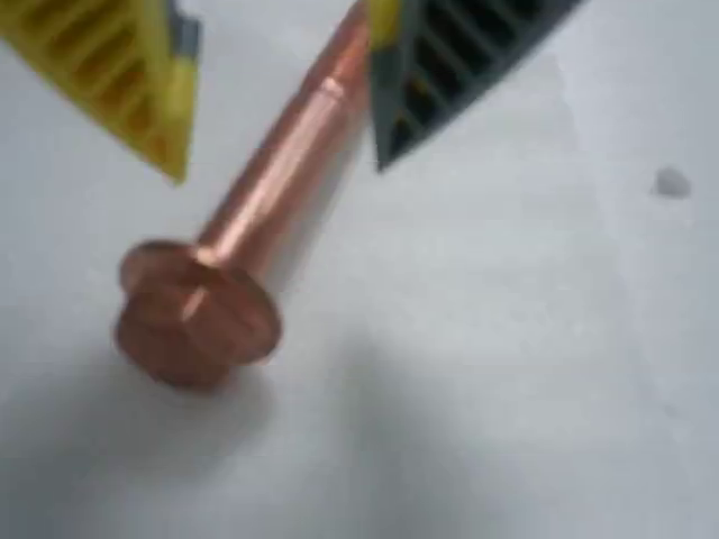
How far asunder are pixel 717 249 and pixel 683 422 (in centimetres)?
7.3

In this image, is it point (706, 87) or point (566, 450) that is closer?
point (706, 87)

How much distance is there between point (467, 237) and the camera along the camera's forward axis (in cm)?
14.5

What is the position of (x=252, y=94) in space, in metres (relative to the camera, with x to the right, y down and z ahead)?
(-0.023, -0.041, 0.126)

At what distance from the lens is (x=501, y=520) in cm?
20.0

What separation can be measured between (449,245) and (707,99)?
7.4cm

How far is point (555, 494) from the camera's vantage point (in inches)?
7.74

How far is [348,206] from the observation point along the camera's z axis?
0.140m

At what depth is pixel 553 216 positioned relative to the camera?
0.469ft

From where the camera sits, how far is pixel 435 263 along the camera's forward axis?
14.8cm

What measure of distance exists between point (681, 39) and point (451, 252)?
76 millimetres

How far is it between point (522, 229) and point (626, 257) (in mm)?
34

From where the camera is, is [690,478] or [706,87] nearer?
[706,87]

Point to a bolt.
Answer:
(231, 270)

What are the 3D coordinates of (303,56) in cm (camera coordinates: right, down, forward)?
(-1.0, -4.9, 12.3)

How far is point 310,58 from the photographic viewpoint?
0.401 ft

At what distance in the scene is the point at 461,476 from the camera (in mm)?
190

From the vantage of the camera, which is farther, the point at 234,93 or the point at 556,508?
the point at 556,508
